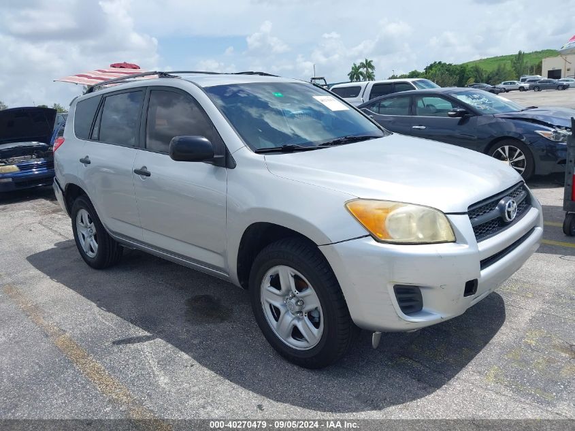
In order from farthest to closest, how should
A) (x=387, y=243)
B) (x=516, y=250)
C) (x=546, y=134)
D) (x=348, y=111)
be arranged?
(x=546, y=134), (x=348, y=111), (x=516, y=250), (x=387, y=243)

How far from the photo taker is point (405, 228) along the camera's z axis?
102 inches

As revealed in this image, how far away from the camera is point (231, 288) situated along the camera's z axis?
4.45 metres

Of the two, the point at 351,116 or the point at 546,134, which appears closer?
the point at 351,116

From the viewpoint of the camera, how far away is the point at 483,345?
3.17 metres

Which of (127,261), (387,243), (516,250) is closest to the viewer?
(387,243)

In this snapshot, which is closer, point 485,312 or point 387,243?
point 387,243

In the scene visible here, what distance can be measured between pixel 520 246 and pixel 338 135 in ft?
4.90

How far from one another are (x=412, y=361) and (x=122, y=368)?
1.82m

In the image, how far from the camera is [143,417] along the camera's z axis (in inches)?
107

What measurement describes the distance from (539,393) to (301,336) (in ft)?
4.42

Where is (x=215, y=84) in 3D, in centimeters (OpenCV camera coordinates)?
(-55, -100, 383)

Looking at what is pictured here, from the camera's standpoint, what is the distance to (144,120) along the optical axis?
13.7ft

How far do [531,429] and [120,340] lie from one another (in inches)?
104

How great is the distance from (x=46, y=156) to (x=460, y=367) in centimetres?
942

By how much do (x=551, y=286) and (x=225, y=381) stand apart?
2662 millimetres

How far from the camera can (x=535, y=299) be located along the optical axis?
376 centimetres

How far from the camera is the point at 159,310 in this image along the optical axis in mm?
4090

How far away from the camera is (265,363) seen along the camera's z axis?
316cm

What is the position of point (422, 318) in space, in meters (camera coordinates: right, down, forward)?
(0.70, 0.53, 2.61)

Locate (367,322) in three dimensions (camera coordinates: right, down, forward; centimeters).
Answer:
(42, 57, 267)

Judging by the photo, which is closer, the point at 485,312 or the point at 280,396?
the point at 280,396

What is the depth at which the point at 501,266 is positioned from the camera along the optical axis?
2.83 metres
